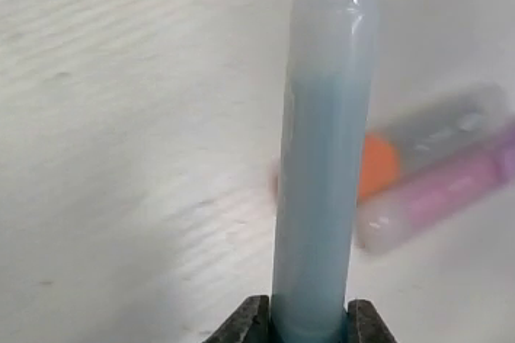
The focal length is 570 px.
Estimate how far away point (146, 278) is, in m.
0.201
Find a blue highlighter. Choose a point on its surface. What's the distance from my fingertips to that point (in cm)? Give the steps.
Where the fingertips would meet: at (310, 312), depth ≈ 14.9 cm
Blue highlighter: at (333, 16), depth ≈ 10.3 cm
Ahead = object depth − fingertip depth = 10.3 − 14.9 = -4.6 cm
Right of the fingertips ≈ 0.6 cm
Down from the fingertips ≈ -5.9 cm
Total distance = √(ahead² + right² + down²) = √((-4.6)² + 0.6² + (-5.9)²) = 7.5 cm
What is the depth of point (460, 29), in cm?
28.2
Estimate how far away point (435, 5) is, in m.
0.272
